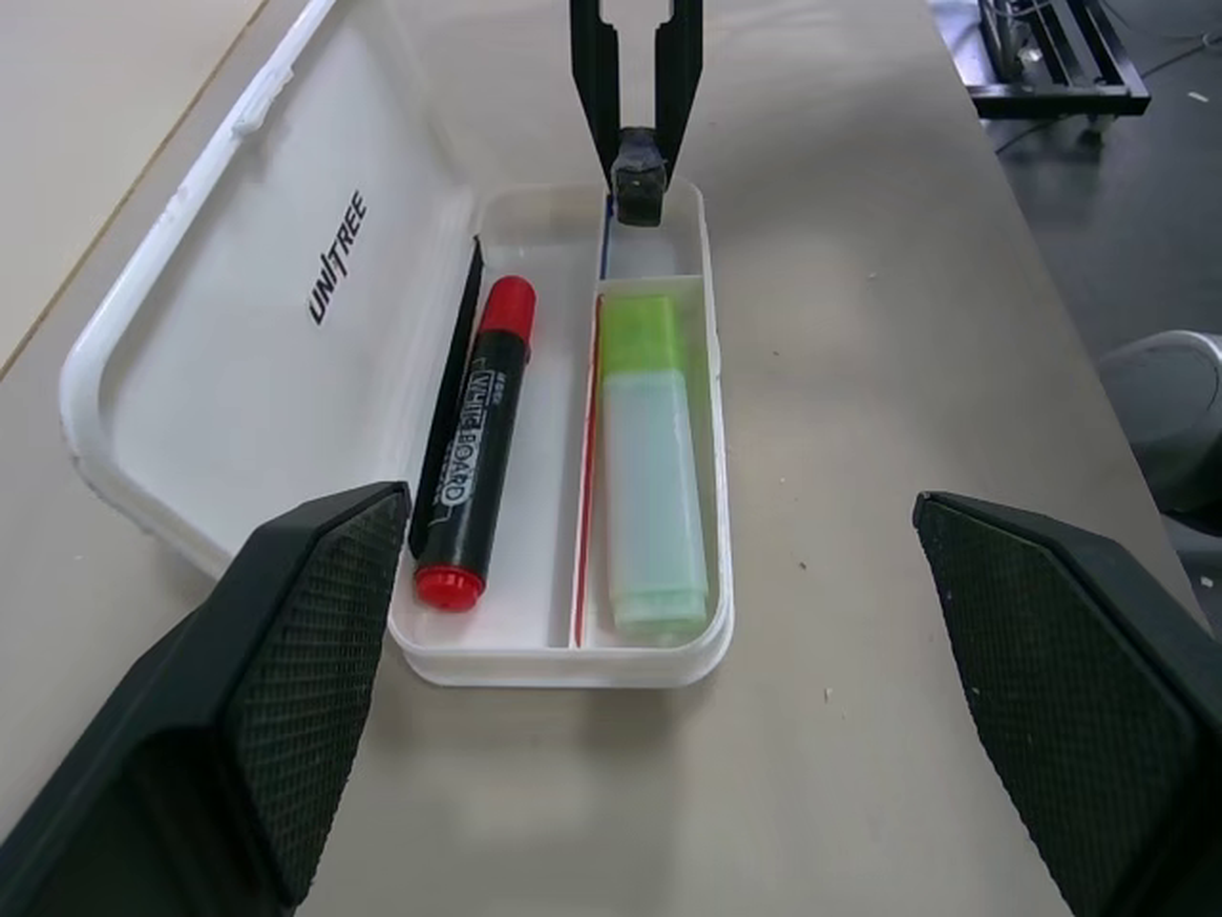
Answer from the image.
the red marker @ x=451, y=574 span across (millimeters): 16
